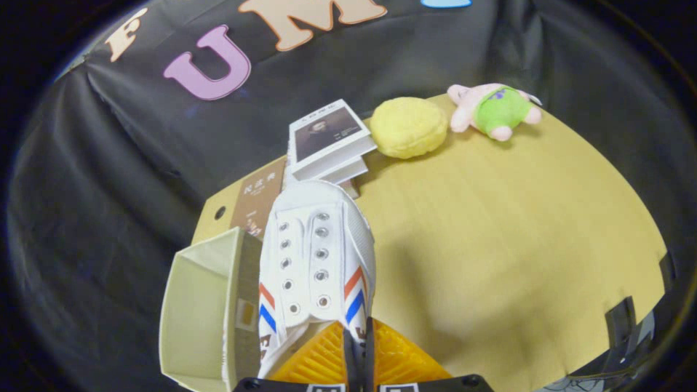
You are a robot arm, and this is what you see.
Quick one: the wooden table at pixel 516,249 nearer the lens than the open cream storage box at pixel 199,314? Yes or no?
yes
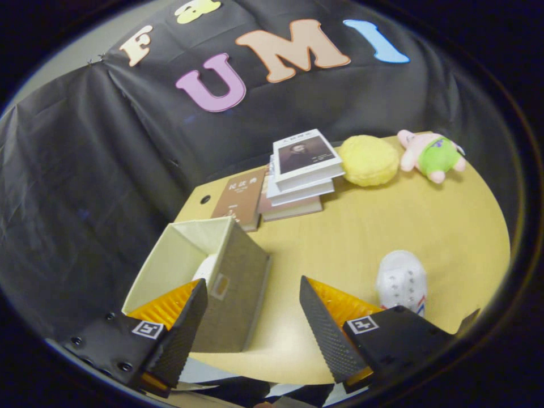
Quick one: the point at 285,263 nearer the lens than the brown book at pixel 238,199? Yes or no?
yes
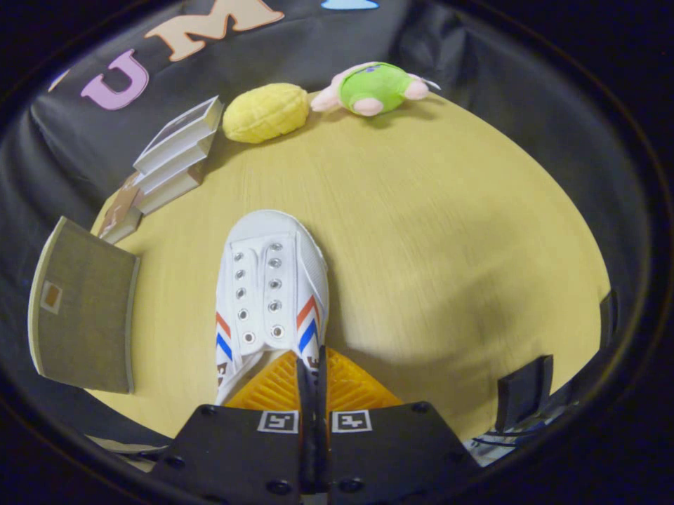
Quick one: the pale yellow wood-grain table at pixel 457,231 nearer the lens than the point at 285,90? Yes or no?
yes
